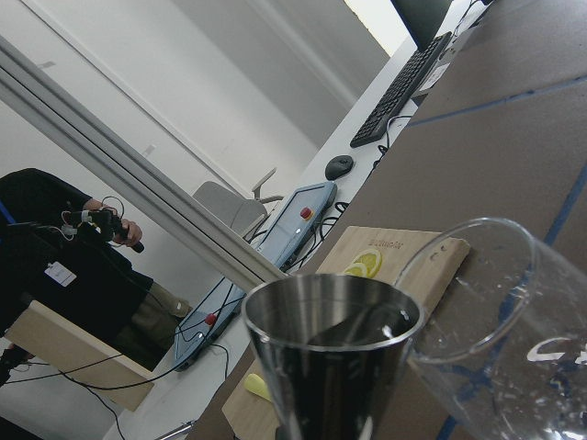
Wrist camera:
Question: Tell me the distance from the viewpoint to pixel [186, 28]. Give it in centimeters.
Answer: Looks like 252.3 centimeters.

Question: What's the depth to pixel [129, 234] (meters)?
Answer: Roughly 1.366 meters.

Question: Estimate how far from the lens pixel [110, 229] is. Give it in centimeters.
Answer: Around 119.3 centimeters.

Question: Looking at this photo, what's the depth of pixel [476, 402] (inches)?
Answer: Approximately 5.9 inches.

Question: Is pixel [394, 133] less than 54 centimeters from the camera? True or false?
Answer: False

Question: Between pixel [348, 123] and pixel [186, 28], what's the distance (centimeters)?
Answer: I'd say 155.7 centimeters.

